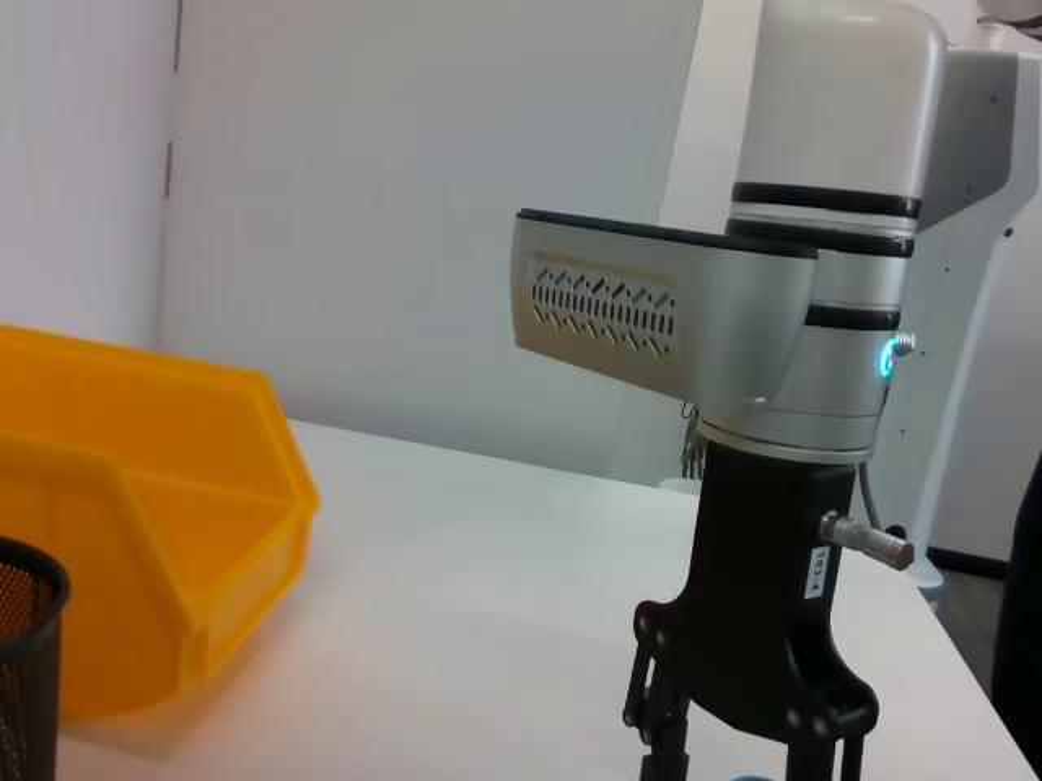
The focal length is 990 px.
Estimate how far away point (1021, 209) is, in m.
1.866
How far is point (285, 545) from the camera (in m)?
0.463
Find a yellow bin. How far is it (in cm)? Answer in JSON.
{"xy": [147, 536], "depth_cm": 35.8}
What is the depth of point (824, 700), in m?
0.283
